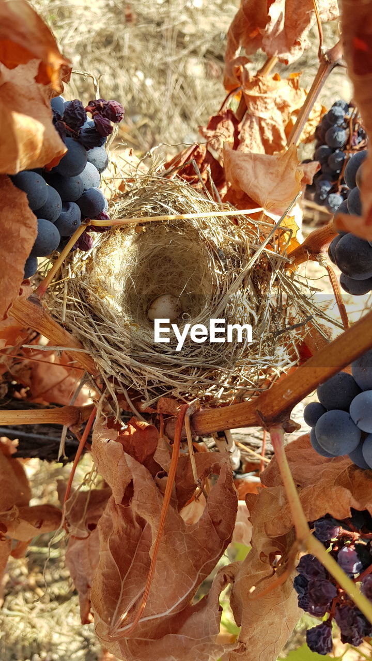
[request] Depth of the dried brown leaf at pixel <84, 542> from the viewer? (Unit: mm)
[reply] 400 mm
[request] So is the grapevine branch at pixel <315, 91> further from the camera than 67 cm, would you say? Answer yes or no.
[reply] No
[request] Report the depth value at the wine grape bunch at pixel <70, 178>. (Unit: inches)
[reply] 11.2 in
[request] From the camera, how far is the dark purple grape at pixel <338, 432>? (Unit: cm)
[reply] 25.3 cm
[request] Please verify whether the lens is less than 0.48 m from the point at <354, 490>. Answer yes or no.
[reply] Yes
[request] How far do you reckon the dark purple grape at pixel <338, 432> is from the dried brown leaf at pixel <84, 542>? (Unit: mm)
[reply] 206 mm
